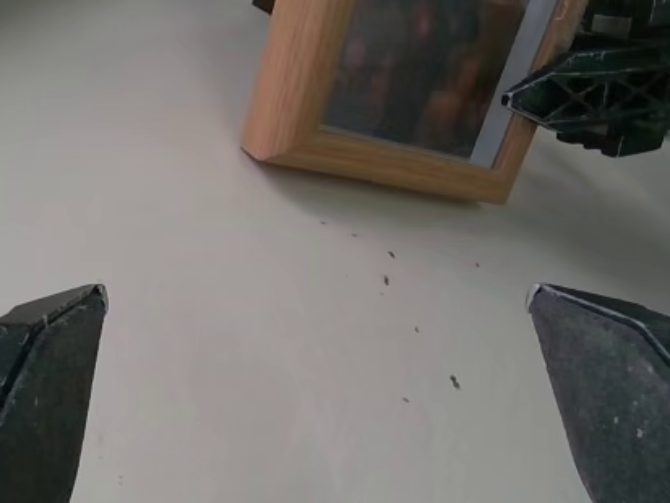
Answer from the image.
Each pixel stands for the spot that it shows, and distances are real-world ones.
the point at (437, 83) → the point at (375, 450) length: 6 inches
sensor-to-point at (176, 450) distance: 6 inches
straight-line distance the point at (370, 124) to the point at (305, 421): 5 inches
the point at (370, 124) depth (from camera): 10 inches
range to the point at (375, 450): 7 inches
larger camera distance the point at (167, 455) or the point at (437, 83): the point at (437, 83)
